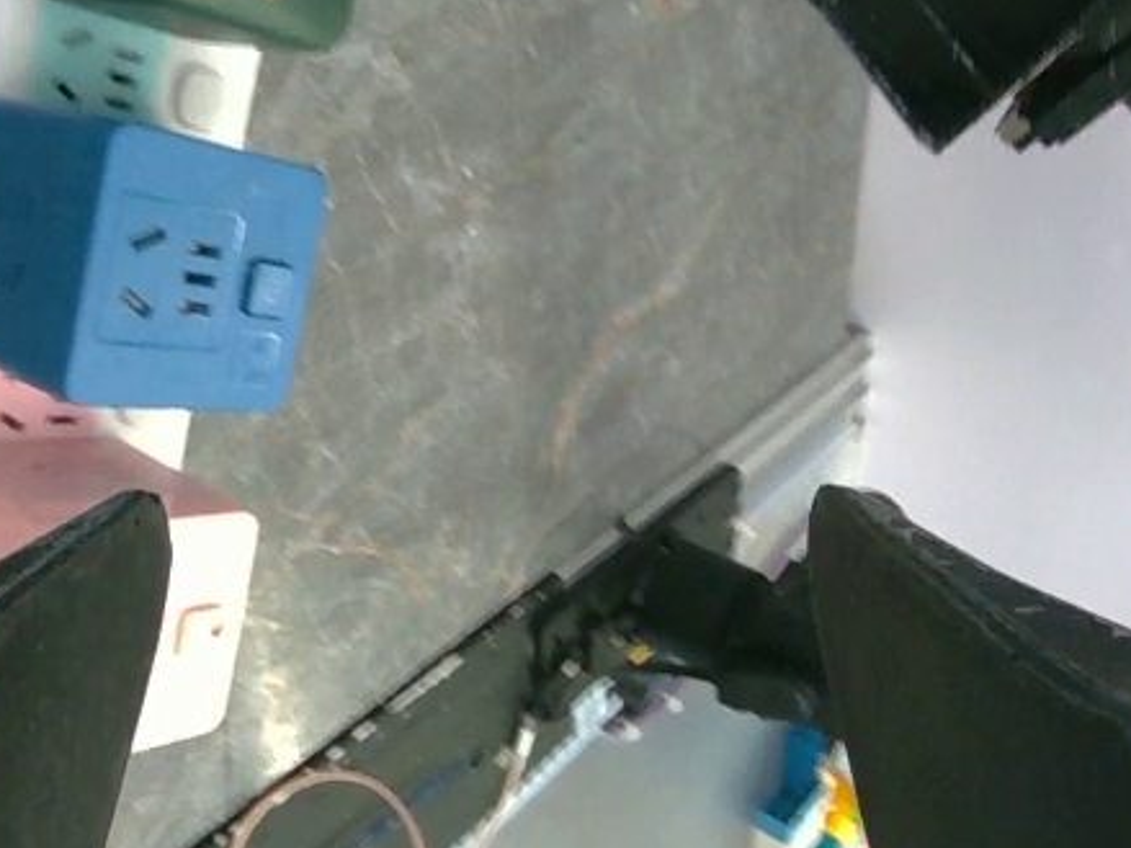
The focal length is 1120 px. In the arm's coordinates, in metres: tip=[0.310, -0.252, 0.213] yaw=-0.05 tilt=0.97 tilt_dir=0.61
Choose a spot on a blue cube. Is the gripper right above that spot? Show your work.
Blue cube: pixel (140, 230)
Going straight down, the gripper lands at: (2, 311)
Gap right in the picture ≈ 0.021 m
Gap up in the picture ≈ 0.016 m
Picture right, in the arm's axes = (cos(yaw), sin(yaw)) = (cos(-0.05), sin(-0.05)) = (0.999, -0.050)
Picture up, in the arm's axes = (-sin(yaw), cos(yaw)) = (0.050, 0.999)
Move = gap right × picture right + gap up × picture up = 0.021 × (0.999, -0.050) + 0.016 × (0.050, 0.999) = (0.022, 0.015) m
Goal = tip + move = (0.310, -0.252) + (0.022, 0.015) = (0.332, -0.237) m
Distance to move = √(0.022² + 0.015²) = 0.027 m
Lined up (within 0.02 m)? 0.027 ≥ 0.02, so no
